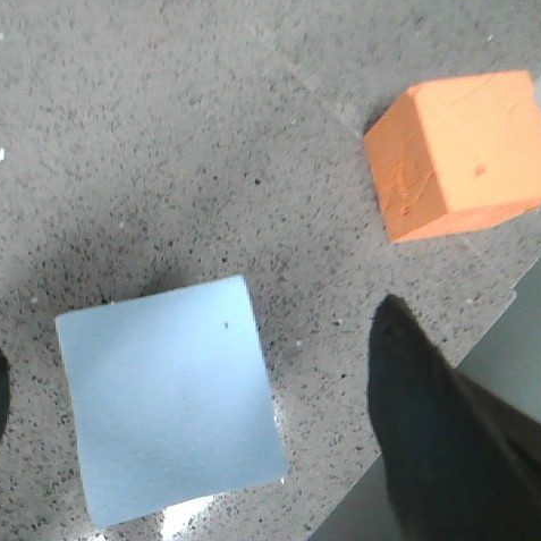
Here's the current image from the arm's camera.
Question: Suppose the smoother blue block at 167,373 gets towed away from the orange cube at 462,152. Which side of the smoother blue block at 167,373 is at the back, left or right?
Answer: Right

Question: If an object at the centre and the smoother blue block at 167,373 were listed from right to left, would the smoother blue block at 167,373 be listed before or after the centre object?
Answer: After

Question: Which direction should the orange cube at 462,152 be pushed, away from the camera or toward the camera, so it ends up the same distance from the lens as the smoother blue block at 167,373?
Answer: Toward the camera

Question: Sliding the orange cube at 462,152 straight sideways out of the frame, which way is the longer trip, right or left?
Answer: Left

